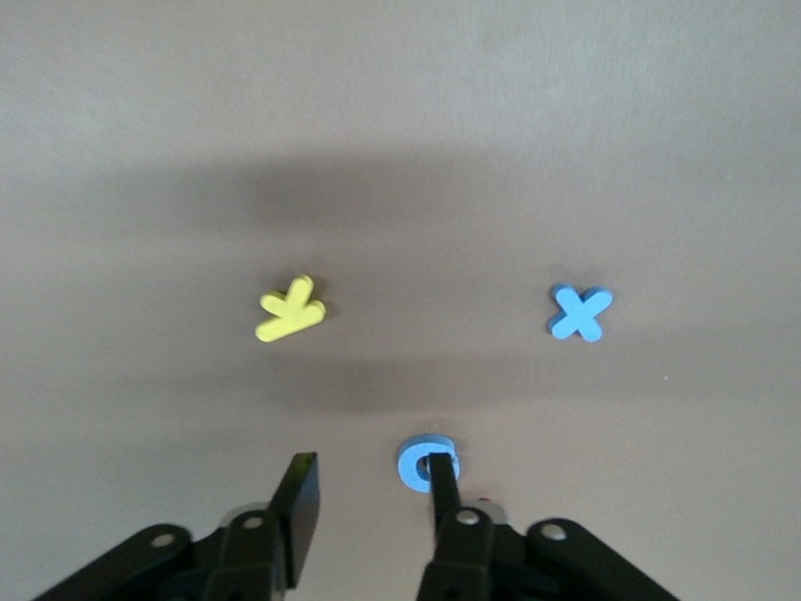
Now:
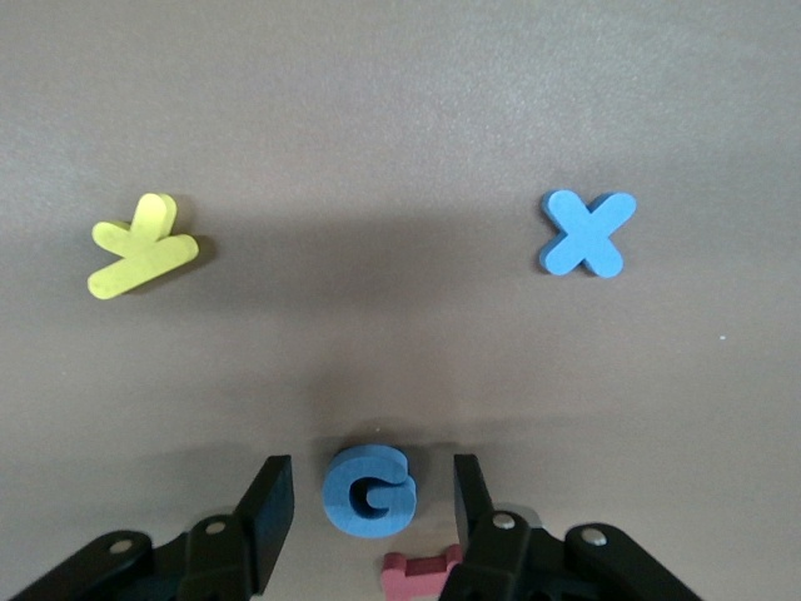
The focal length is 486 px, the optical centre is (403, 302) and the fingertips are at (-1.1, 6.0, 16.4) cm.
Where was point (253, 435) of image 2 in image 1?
[355, 424]
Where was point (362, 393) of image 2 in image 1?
[426, 401]
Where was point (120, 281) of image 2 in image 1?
[277, 331]
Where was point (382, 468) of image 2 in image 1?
[438, 450]
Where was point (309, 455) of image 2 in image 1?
[391, 439]
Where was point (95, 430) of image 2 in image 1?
[253, 420]
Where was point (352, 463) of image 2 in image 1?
[419, 446]
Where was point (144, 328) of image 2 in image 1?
[288, 359]
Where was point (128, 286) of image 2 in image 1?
[282, 334]
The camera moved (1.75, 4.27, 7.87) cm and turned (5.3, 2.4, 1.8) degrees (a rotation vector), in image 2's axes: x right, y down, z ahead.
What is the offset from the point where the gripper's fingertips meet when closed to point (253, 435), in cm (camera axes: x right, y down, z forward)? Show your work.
In image 1: (355, 424)
Lens distortion: small
Without the rotation = (355, 424) rotated by (-5.3, -2.4, -1.8) degrees = (337, 476)
Parallax in x = 337 - 253 = 84 px
Pixels from centre = 337 - 403 = -66 px
Depth = (focal length * move right - pixels from centre * move ahead) / parallax = (486 * 1.75 - (-66) * 7.87) / 84 = (850.5 - (-519.42)) / 84 = 1369.92 / 84 = 16.3 cm
Right of the camera = (x - centre x) * depth / focal length = (253 - 403) * 16.3 / 486 = -5.0 cm
Down from the camera = (y - centre y) * depth / focal length = (435 - 302) * 16.3 / 486 = 4.5 cm
Offset = (right, down, depth) - fingertips = (-5.0, 4.5, 16.3) - (-1.1, 6.0, 16.4) = (-3.9, -1.5, -0.1) cm
If I closed now, would that point be between the fingertips? maybe
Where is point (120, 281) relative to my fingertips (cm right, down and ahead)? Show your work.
In image 1: (277, 331)
Lens distortion: small
Without the rotation = (277, 331) rotated by (-5.3, -2.4, -1.8) degrees = (255, 381)
Parallax in x = 255 - 120 = 135 px
Pixels from centre = 255 - 403 = -148 px
Depth = (focal length * move right - pixels from centre * move ahead) / parallax = (486 * 1.75 - (-148) * 7.87) / 135 = (850.5 - (-1164.76)) / 135 = 2015.26 / 135 = 14.9 cm
Right of the camera = (x - centre x) * depth / focal length = (120 - 403) * 14.9 / 486 = -8.7 cm
Down from the camera = (y - centre y) * depth / focal length = (281 - 302) * 14.9 / 486 = -0.6 cm
Offset = (right, down, depth) - fingertips = (-8.7, -0.6, 14.9) - (-1.1, 6.0, 16.4) = (-7.6, -6.6, -1.5) cm
If I closed now, would that point be between the fingertips? no
